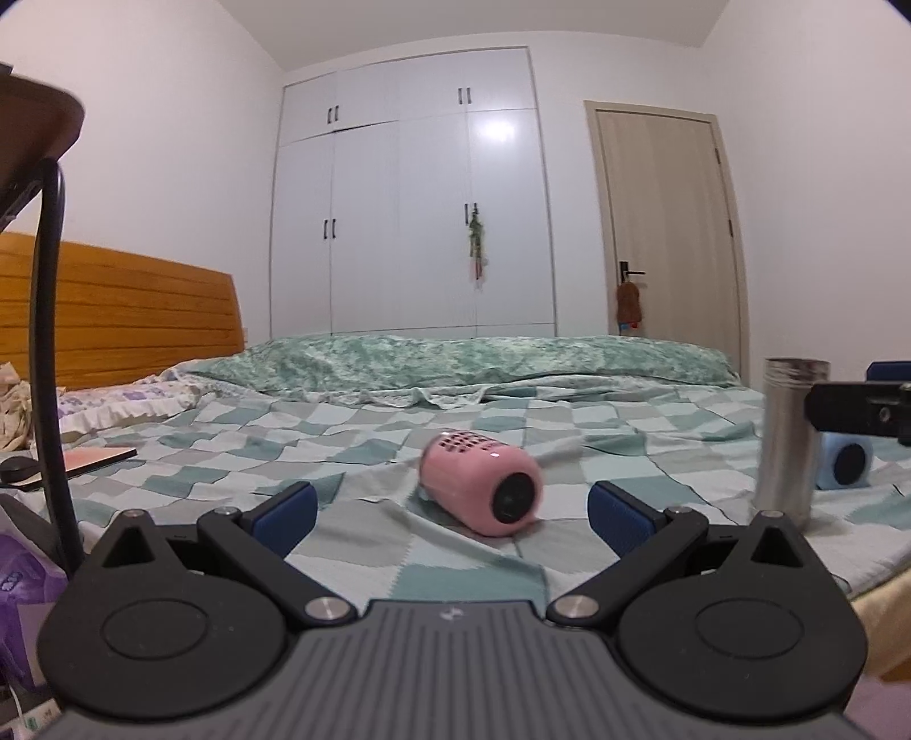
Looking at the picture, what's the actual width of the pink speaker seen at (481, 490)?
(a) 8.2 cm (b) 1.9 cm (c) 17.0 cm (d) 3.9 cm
(a)
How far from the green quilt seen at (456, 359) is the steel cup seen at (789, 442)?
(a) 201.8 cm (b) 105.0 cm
(b)
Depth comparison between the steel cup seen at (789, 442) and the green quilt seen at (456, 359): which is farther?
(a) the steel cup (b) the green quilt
(b)
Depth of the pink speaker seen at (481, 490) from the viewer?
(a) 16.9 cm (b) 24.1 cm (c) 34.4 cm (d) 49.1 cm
(c)
